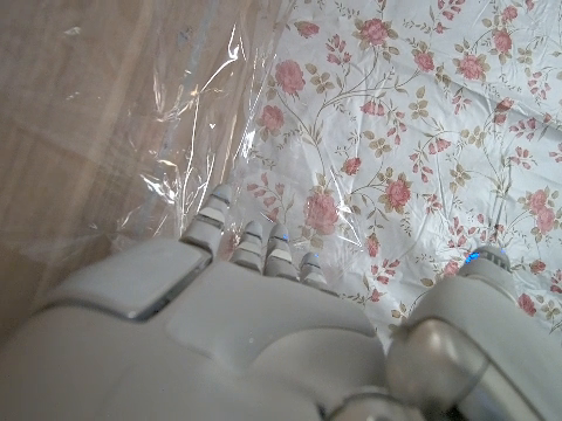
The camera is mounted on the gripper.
Of the pair the spot at (264, 146) and the spot at (38, 185), the one farther out is the spot at (264, 146).
Measured from the camera, the spot at (482, 25) sits behind the spot at (132, 219) by 34.1 cm.
The spot at (410, 230) lies at roughly 54.9 cm from the camera.
Of the spot at (413, 32) and the spot at (20, 295), the one nearer the lens is the spot at (20, 295).
The Euclidean distance from the spot at (264, 146) to the spot at (413, 32) measures 42.3 cm.
